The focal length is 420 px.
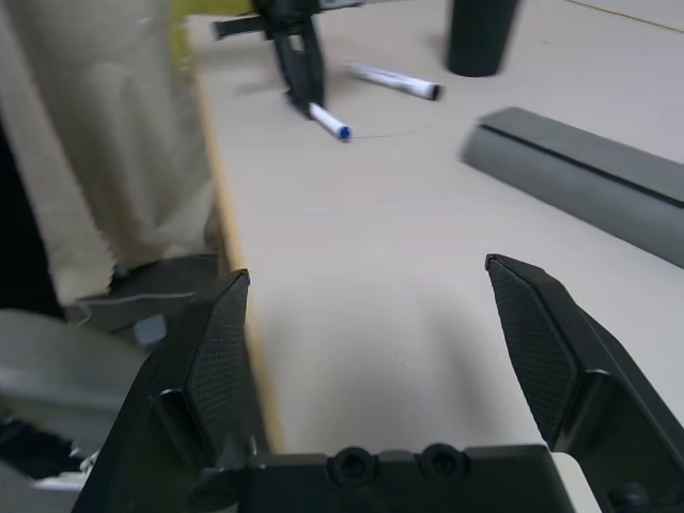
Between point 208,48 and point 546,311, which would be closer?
point 546,311

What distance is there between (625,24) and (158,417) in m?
0.70

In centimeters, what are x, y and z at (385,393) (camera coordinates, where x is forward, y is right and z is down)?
(16.1, 1.8, 5.3)

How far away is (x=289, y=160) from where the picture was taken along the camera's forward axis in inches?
11.50

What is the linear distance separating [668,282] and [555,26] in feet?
1.54

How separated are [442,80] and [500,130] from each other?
0.17 m

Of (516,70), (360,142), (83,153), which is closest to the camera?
(360,142)

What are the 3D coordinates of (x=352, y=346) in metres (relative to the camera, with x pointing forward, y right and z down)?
(0.177, 0.006, 0.038)

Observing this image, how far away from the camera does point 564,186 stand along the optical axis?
0.23m

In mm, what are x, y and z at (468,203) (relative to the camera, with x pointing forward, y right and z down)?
(254, 78, -31)

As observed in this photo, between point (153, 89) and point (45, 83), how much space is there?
0.22 metres

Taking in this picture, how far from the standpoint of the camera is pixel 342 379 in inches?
6.53

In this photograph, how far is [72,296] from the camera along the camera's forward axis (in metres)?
1.17

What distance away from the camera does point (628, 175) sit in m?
0.21

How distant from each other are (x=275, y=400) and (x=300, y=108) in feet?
0.84

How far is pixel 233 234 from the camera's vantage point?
0.763 ft

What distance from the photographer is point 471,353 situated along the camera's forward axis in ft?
0.58

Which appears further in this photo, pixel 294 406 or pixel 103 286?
pixel 103 286

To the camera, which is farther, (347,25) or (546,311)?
(347,25)

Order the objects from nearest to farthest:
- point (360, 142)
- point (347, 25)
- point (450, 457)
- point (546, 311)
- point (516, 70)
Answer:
1. point (450, 457)
2. point (546, 311)
3. point (360, 142)
4. point (516, 70)
5. point (347, 25)

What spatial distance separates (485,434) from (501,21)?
0.36m

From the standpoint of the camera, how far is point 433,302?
0.20 metres

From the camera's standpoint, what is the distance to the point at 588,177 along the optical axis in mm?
221
